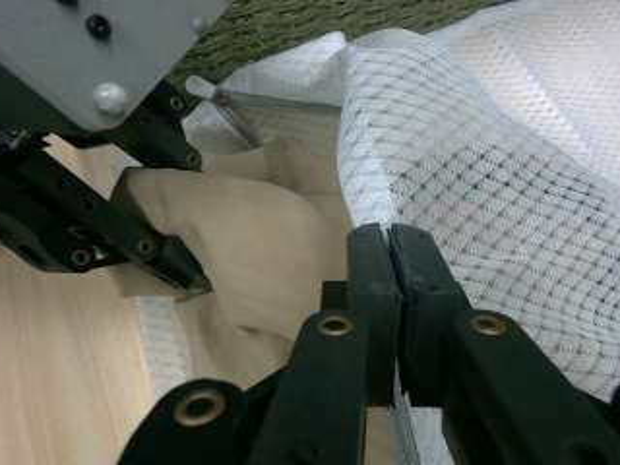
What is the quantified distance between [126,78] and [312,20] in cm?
17.9

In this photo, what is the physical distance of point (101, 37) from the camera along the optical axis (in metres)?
0.083

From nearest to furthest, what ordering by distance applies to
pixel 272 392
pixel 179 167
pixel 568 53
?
pixel 272 392 < pixel 179 167 < pixel 568 53

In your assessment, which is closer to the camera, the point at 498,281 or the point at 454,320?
the point at 454,320

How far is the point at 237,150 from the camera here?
0.246 m

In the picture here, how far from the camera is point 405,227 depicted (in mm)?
107

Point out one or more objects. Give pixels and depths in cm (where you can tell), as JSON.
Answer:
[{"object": "beige cloth", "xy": [258, 254], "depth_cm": 16.4}, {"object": "mesh bag", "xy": [522, 194]}]

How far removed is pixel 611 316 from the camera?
188 mm

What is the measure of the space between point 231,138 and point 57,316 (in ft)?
0.432

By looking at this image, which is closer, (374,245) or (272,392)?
(272,392)

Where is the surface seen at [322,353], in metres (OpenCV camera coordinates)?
(0.002, 0.018, 0.064)

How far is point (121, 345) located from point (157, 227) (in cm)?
9.3

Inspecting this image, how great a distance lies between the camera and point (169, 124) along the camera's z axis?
17.8cm

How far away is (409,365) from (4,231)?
0.400 feet

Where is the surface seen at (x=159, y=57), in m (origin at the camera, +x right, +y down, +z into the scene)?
(-0.032, -0.037, 0.093)

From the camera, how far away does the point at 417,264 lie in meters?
0.085

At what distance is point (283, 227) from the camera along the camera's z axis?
0.549 feet

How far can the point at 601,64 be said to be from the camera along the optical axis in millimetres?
265
